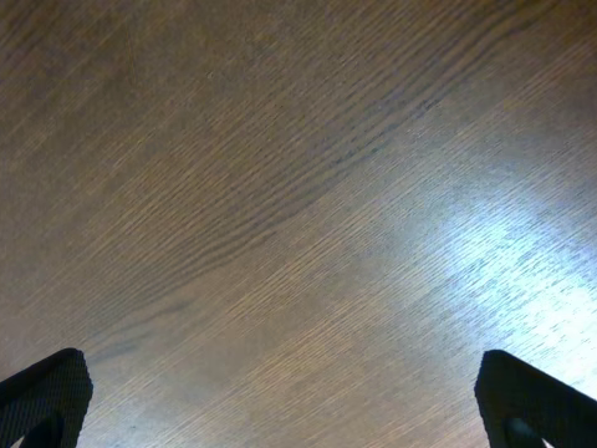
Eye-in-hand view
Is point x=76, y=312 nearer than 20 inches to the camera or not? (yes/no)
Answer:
Yes.
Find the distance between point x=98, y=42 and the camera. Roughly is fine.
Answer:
Approx. 8 inches.
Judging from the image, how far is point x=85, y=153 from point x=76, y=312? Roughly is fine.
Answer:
Approx. 4 inches.
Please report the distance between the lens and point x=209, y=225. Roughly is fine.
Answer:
Approx. 10 inches.
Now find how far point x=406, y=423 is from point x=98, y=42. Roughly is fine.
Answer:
Approx. 13 inches.
